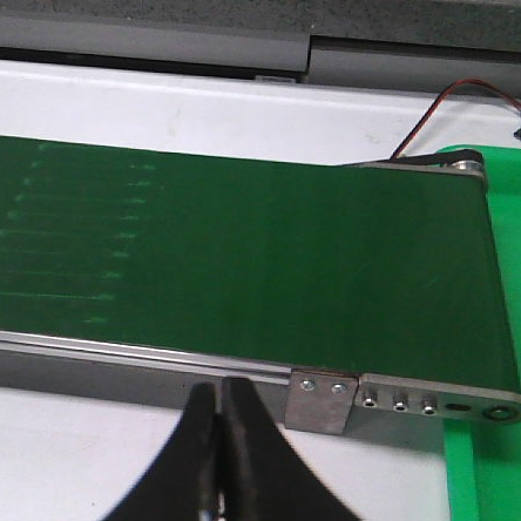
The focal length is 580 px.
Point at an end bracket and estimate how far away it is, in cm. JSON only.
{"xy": [322, 403], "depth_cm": 30.2}
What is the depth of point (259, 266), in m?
0.32
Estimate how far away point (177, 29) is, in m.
0.53
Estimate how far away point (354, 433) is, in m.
0.34
